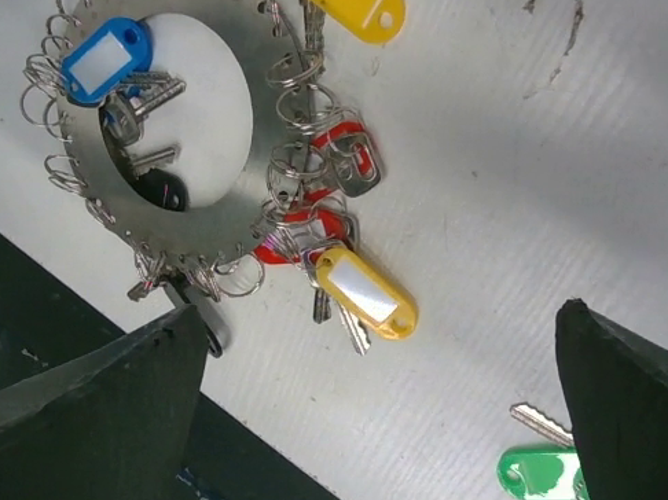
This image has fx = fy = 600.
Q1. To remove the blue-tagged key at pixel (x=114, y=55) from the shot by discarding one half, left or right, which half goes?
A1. left

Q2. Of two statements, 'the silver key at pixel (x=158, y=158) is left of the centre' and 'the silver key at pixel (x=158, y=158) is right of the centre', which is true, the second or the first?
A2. the first

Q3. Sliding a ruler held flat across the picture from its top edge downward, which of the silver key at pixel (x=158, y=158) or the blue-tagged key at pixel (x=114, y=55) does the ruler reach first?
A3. the blue-tagged key

